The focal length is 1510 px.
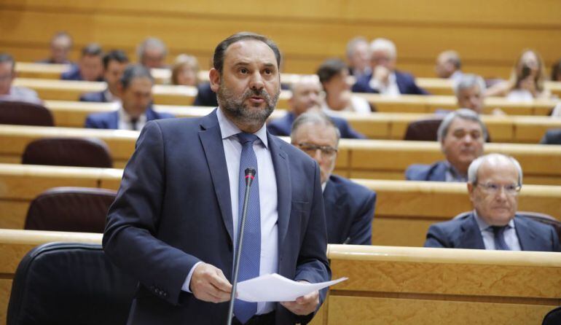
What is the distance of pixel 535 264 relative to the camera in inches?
152

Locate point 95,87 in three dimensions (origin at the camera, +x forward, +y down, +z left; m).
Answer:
(11.59, -0.57, 1.42)

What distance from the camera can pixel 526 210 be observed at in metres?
6.12

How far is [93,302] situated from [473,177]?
7.27ft

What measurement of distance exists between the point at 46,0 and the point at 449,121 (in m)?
9.63

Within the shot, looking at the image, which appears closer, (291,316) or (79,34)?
(291,316)

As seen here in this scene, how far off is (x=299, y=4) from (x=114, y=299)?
12.3m

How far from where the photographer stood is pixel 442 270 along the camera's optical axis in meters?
3.88

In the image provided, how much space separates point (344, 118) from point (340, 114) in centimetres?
53

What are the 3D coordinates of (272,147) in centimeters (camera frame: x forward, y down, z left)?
(323, -3, 2)

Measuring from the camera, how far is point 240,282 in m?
2.63

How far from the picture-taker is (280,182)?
3.12 meters

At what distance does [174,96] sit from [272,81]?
26.0ft

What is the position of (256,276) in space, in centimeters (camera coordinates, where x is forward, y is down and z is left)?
(298, 22, 5)

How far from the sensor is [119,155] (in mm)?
7578

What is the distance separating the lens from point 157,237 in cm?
300

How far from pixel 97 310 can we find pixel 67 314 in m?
0.08

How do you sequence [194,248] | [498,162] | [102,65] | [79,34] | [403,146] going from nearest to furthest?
[194,248]
[498,162]
[403,146]
[102,65]
[79,34]

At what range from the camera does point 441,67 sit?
47.4 feet

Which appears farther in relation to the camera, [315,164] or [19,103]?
[19,103]

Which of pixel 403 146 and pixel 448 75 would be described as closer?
pixel 403 146

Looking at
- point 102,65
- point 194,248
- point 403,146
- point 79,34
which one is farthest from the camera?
point 79,34

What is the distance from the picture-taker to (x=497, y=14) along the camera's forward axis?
1557 centimetres
